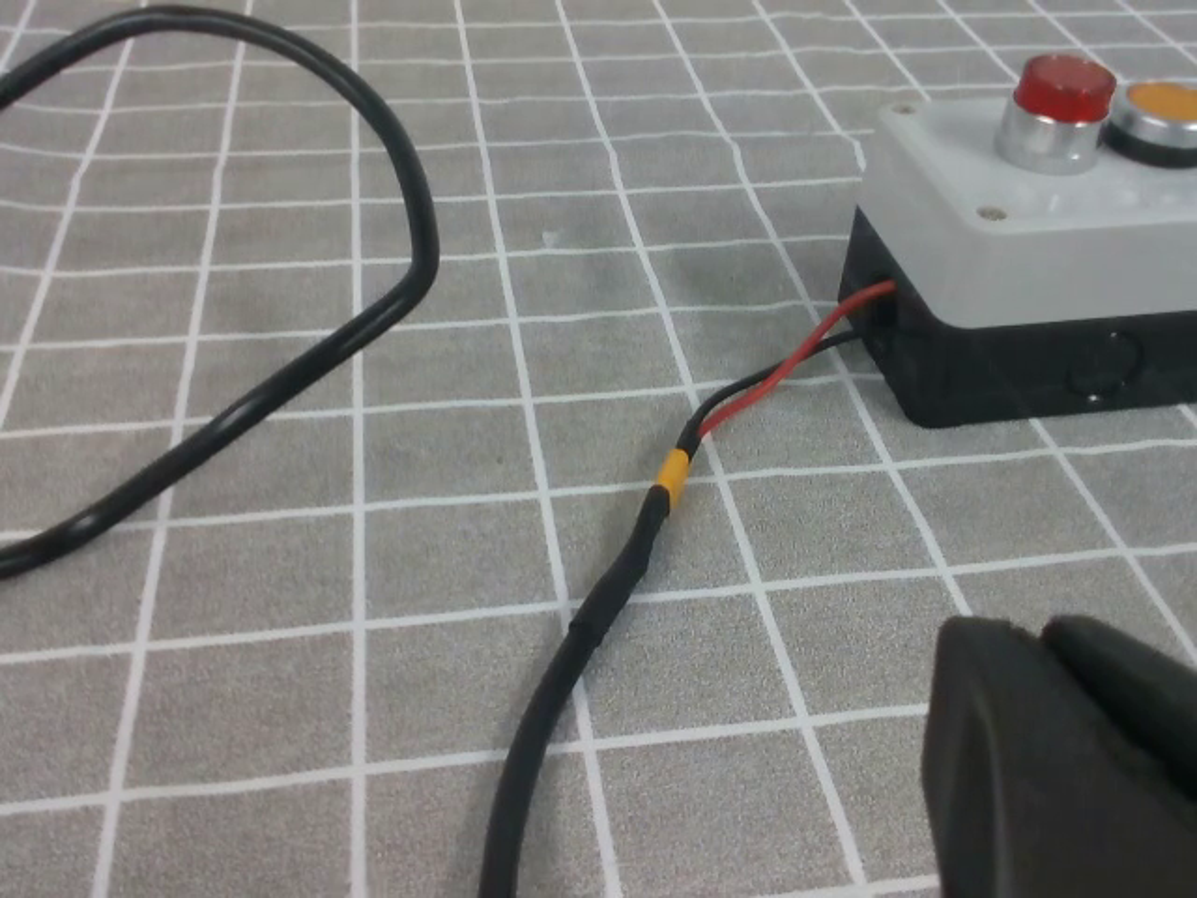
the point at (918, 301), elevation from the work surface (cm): 3
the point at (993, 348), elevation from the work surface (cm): 3
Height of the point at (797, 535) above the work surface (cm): 0
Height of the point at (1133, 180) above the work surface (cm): 7
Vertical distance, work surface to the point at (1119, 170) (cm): 7
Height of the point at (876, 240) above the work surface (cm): 3
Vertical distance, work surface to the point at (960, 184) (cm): 7
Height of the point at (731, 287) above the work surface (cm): 0
